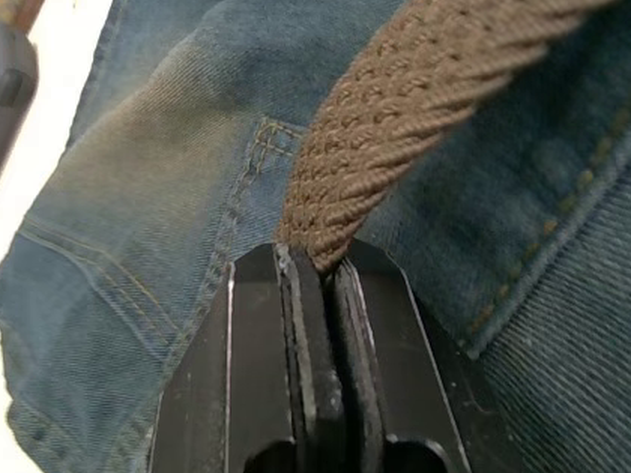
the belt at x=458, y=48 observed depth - 7.4 cm
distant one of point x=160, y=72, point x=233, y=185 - point x=160, y=72
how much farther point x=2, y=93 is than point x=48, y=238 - 17.6 cm
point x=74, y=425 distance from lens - 20.8 cm
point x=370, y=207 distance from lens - 8.0 cm
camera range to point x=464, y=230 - 10.4 cm
